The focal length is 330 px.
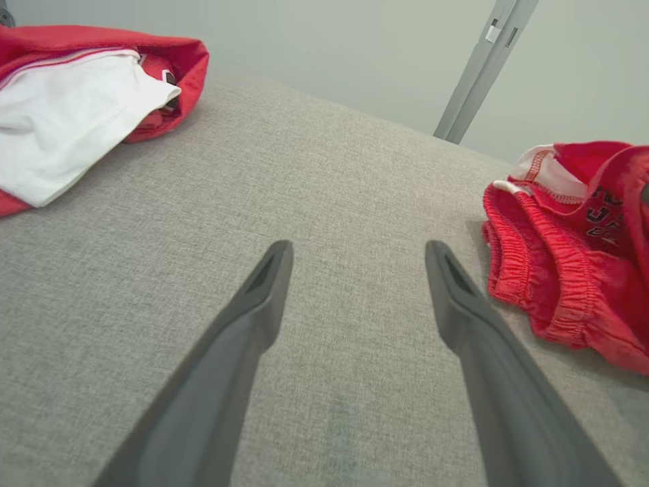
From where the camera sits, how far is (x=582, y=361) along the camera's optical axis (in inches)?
7.79

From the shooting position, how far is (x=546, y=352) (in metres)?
0.20

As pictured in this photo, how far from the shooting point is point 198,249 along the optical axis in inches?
7.66

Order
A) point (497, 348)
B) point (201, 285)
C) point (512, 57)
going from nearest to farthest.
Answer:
point (497, 348) < point (201, 285) < point (512, 57)

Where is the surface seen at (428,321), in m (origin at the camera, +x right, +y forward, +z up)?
(0.062, 0.194, -0.046)

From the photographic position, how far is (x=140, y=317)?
0.16 meters

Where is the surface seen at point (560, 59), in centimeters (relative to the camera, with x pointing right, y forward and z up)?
(46.5, 59.8, 36.3)

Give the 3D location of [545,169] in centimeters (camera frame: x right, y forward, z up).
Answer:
(14.7, 20.7, 4.9)

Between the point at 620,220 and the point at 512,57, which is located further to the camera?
the point at 512,57

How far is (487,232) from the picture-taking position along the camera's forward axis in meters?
0.26

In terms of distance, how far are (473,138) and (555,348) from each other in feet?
2.12

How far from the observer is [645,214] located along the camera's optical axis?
16.5cm

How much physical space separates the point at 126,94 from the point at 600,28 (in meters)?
0.79

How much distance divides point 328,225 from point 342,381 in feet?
0.34

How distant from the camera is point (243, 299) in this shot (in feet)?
0.27

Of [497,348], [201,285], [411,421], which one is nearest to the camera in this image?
[497,348]

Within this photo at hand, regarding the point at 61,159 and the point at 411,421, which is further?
the point at 61,159

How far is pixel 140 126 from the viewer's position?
0.774 feet

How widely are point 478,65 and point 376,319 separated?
26.04 inches

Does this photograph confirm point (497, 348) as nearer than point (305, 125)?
Yes

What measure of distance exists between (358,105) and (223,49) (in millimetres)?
304

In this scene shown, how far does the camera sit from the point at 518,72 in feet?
2.06

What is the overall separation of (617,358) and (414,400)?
0.13 metres
